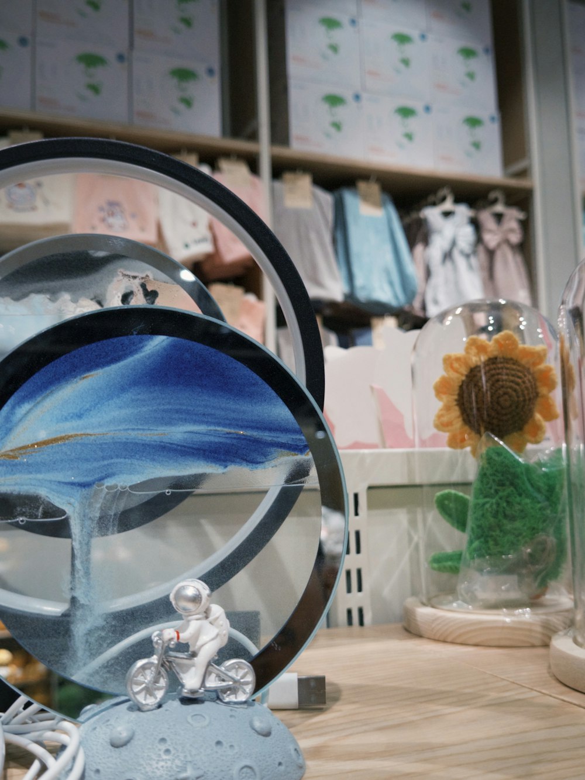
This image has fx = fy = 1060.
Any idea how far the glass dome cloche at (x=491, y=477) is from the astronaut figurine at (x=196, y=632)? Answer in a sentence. A straight line from the glass dome cloche at (x=491, y=477) to the astronaut figurine at (x=196, y=632) would be 0.213 meters long.
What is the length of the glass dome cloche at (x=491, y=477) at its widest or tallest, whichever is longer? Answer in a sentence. Lengthwise, the glass dome cloche at (x=491, y=477) comes in at around 0.197 meters.
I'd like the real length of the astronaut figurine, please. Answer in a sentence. The true length of the astronaut figurine, not its pixel size, is 0.051 meters.
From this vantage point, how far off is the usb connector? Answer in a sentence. Along the camera's viewing axis, the usb connector is 0.521 meters out.
